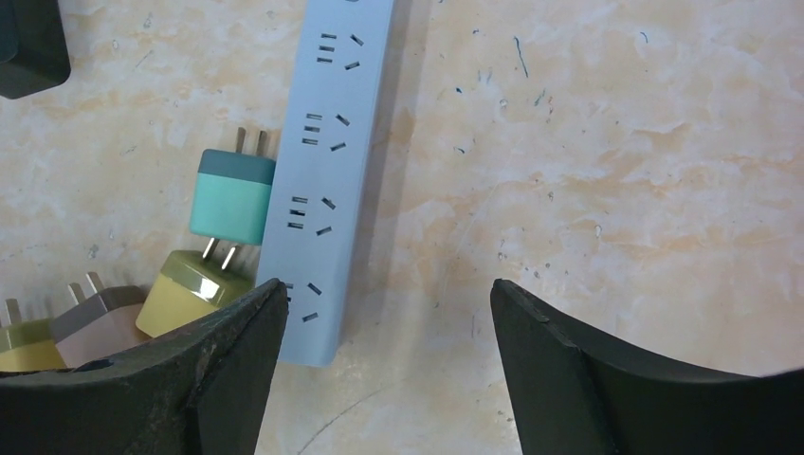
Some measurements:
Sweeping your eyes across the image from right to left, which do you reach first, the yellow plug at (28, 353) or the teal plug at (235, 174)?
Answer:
The teal plug.
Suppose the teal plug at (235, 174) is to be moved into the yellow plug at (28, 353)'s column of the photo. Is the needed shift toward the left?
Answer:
Yes.
